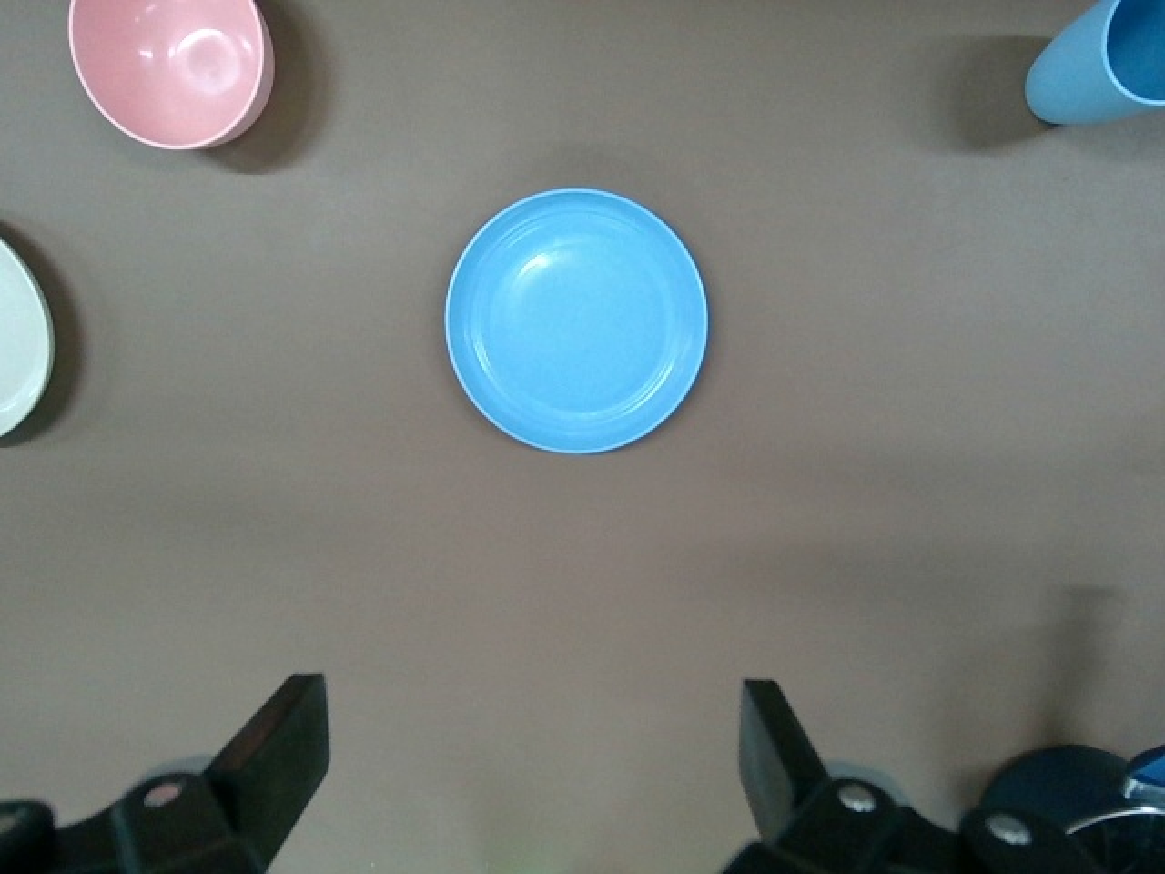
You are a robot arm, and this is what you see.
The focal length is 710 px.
<question>What's the actual width across the blue plate?</question>
<answer>About 20.2 cm</answer>
<question>The blue plate — depth?</question>
<answer>About 55.1 cm</answer>
